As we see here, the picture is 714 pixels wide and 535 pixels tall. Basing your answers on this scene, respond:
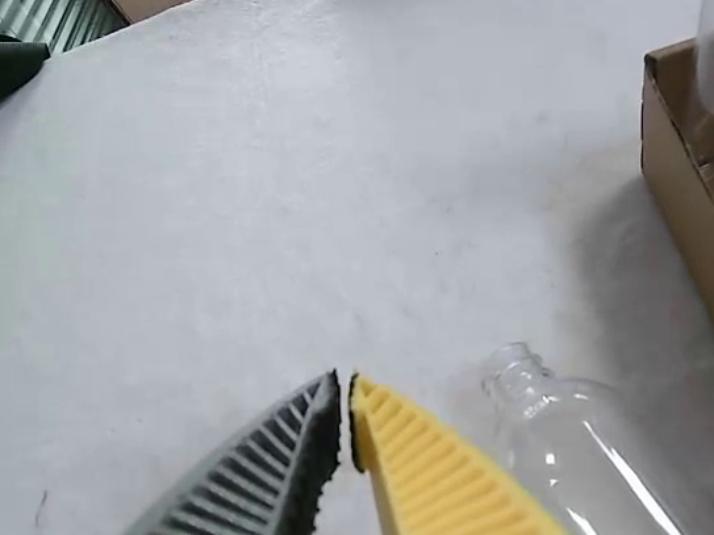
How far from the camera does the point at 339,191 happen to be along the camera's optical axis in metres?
0.28

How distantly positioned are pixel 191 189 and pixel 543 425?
226 mm

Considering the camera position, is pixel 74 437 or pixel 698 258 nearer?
pixel 698 258

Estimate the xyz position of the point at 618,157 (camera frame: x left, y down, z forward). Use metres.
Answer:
(-0.104, -0.044, 0.234)

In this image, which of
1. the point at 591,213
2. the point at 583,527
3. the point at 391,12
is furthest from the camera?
the point at 391,12

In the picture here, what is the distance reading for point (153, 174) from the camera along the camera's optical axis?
13.72 inches

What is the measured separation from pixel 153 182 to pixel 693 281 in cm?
27.8

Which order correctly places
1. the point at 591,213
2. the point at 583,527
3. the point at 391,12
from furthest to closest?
the point at 391,12
the point at 591,213
the point at 583,527

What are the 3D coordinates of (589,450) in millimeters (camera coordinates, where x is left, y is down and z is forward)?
(-69, 54, 172)

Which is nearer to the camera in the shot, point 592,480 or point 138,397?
point 592,480

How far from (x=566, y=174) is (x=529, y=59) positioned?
0.253ft

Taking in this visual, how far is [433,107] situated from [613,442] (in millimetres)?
180

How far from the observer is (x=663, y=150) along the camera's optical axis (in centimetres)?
19.1

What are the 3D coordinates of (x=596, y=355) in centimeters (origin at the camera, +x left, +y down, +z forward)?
(-7.7, 2.9, 19.0)

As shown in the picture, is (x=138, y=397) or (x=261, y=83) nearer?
(x=138, y=397)

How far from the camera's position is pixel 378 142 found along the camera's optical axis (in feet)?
0.96

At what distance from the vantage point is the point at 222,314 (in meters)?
0.27

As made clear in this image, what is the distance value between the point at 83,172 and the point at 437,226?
24.6 cm

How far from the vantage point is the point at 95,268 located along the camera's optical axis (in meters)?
0.32

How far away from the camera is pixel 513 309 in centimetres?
21.1

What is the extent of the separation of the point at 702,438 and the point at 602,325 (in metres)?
0.04

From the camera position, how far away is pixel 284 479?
101 millimetres

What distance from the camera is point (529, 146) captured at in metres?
0.25
